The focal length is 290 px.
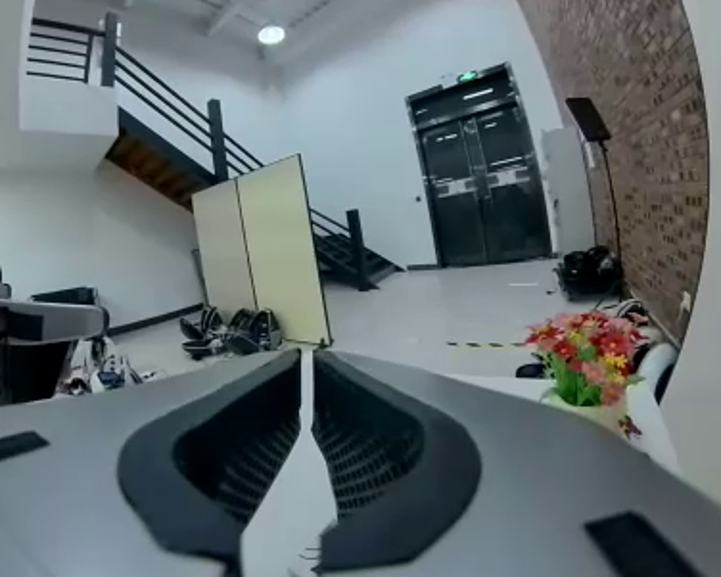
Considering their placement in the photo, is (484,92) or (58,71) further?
(484,92)

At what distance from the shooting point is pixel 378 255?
18.828 feet

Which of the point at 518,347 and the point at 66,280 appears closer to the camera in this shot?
the point at 518,347

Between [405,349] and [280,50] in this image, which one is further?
[280,50]

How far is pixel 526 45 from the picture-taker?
11.197 feet

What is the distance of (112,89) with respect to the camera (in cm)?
191.0

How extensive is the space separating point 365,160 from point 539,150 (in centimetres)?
314.1

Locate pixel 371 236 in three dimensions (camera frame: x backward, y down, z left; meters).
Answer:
(-5.740, -1.021, -0.225)

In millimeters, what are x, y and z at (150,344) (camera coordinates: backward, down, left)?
(-3061, 820, 2521)

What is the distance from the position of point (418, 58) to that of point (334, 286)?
4507mm

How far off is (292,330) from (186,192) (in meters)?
2.82

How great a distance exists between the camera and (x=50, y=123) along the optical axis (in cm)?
146.9

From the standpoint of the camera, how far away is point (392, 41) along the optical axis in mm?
4246

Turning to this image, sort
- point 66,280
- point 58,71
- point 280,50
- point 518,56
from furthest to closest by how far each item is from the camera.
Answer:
point 280,50, point 518,56, point 66,280, point 58,71

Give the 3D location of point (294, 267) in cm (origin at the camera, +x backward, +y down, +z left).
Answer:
(-267.0, -18.7, 61.7)

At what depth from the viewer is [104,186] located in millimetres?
2973

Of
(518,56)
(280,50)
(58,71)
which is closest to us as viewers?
(58,71)

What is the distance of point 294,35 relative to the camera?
15.690 feet

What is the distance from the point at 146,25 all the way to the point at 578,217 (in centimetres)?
746.1

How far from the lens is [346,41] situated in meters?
4.59

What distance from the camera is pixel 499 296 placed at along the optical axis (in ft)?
11.11

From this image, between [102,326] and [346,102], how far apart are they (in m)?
6.17

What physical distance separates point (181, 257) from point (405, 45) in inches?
222.62
